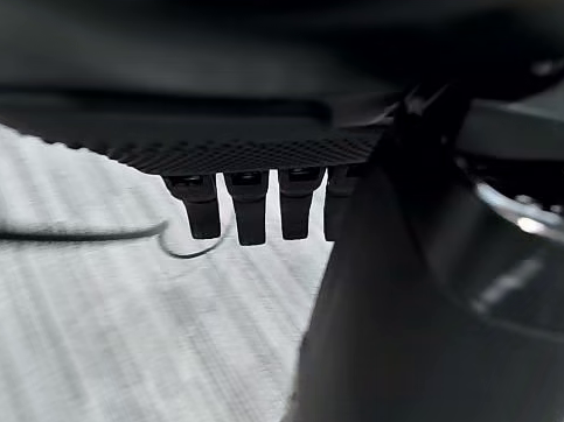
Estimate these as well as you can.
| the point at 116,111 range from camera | 0.064 metres |
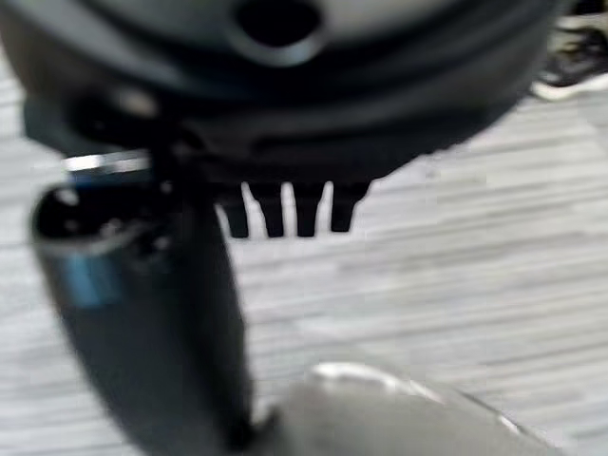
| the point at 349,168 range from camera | 0.067 metres |
